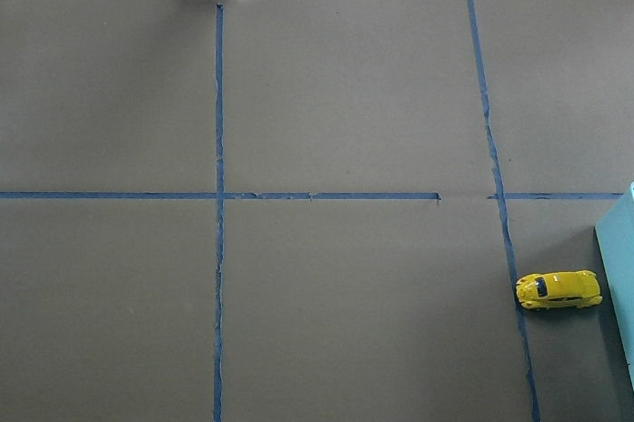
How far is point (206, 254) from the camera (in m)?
0.863
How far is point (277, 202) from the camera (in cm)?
89.6
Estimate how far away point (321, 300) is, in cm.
84.8
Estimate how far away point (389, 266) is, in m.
0.863
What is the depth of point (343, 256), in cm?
86.4
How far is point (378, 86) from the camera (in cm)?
97.1
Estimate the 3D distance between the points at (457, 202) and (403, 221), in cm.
8.4
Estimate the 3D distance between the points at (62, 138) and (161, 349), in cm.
35.2
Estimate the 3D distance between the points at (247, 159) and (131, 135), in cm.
17.5
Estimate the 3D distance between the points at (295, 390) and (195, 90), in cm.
47.3
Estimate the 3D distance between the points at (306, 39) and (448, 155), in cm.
28.5
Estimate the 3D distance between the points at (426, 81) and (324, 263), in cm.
34.9
